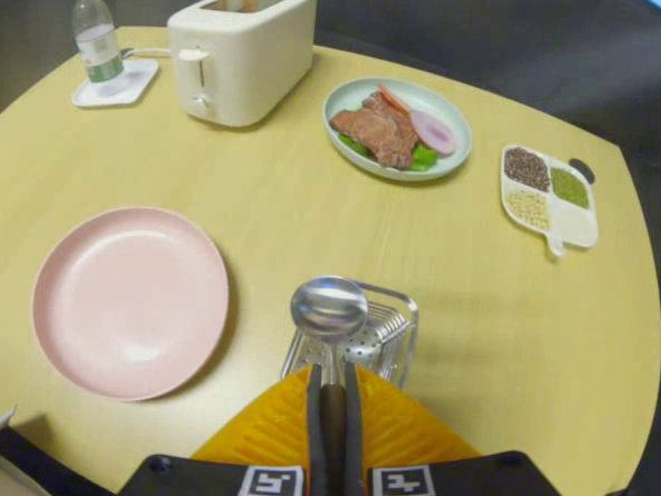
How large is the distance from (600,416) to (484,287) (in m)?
0.25

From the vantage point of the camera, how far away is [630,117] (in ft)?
1.67

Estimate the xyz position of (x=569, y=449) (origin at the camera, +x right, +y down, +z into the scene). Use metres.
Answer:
(0.258, 0.262, 0.273)

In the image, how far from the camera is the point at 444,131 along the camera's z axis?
46.9 centimetres

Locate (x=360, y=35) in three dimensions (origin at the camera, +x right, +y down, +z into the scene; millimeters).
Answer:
(59, -492, 617)

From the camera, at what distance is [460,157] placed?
434 mm

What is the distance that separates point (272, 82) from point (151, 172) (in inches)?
8.08

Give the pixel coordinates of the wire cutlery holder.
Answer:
[386,333]

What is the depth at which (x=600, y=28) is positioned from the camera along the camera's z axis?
15.55 inches

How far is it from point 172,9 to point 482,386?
1.04 m

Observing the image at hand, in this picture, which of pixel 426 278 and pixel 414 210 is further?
pixel 414 210

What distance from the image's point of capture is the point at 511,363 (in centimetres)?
32.8

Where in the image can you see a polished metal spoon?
(329, 308)

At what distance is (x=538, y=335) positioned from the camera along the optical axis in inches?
13.54

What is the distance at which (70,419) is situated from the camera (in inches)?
10.04

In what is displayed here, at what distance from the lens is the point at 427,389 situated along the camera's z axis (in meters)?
0.31

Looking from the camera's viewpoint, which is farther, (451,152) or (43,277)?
(451,152)

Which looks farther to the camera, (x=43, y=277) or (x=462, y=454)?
(x=43, y=277)

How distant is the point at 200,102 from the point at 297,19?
18.2cm
